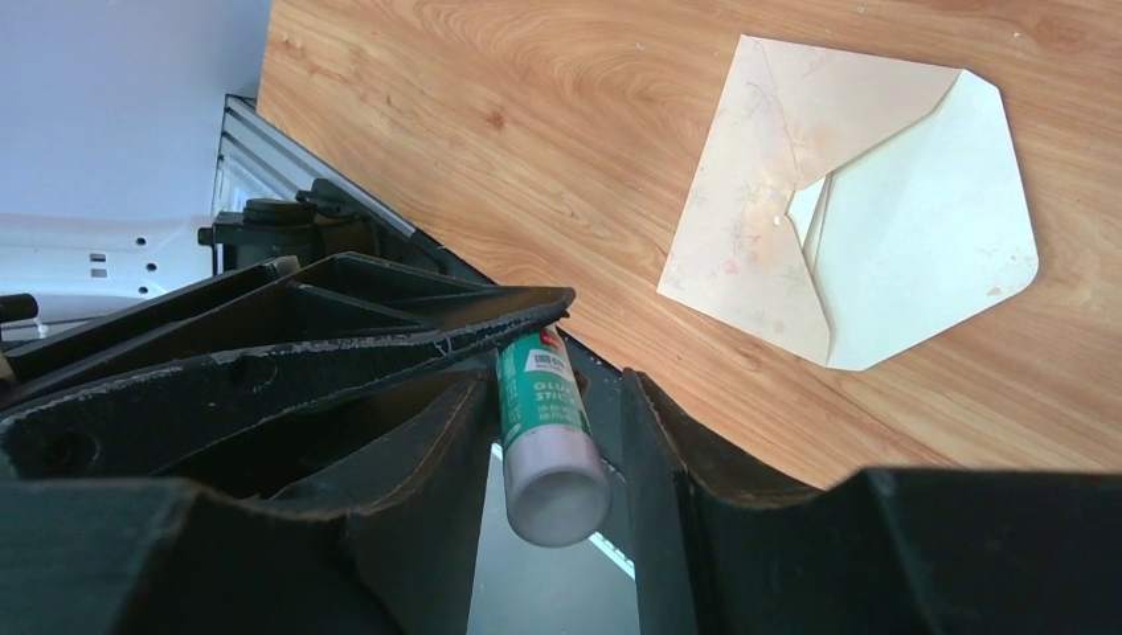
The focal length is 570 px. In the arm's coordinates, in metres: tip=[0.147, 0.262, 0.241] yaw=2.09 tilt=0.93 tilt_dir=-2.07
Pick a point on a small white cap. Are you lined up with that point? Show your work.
Small white cap: pixel (559, 492)
Spot straight below the gripper: (776, 304)
Error right in the picture ≈ 0.032 m, ignoring height (the point only appears left of the landing spot because of the viewpoint)
Error up in the picture ≈ -0.010 m
Picture right, in the arm's axes = (cos(yaw), sin(yaw)) = (cos(2.09), sin(2.09)) = (-0.496, 0.868)
Picture up, in the arm's axes = (-sin(yaw), cos(yaw)) = (-0.868, -0.496)
Move = error right × picture right + error up × picture up = 0.032 × (-0.496, 0.868) + (-0.010) × (-0.868, -0.496) = (-0.007, 0.033) m
Target = tip + move = (0.147, 0.262) + (-0.007, 0.033) = (0.140, 0.295) m
Length of the move = √((-0.007)² + 0.033²) = 0.034 m
Lined up (within 0.02 m)? 0.034 ≥ 0.02, so no
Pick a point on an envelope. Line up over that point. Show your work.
Envelope: pixel (855, 241)
Spot straight below the gripper: (776, 304)
Error right in the picture ≈ 0.040 m
Error up in the picture ≈ 0.036 m
Picture right, in the arm's axes = (cos(yaw), sin(yaw)) = (cos(2.09), sin(2.09)) = (-0.496, 0.868)
Picture up, in the arm's axes = (-sin(yaw), cos(yaw)) = (-0.868, -0.496)
Move = error right × picture right + error up × picture up = 0.040 × (-0.496, 0.868) + 0.036 × (-0.868, -0.496) = (-0.051, 0.017) m
Target = tip + move = (0.147, 0.262) + (-0.051, 0.017) = (0.096, 0.279) m
Length of the move = √((-0.051)² + 0.017²) = 0.054 m
Lined up to begin with (within 0.02 m)? 0.054 ≥ 0.02, so no
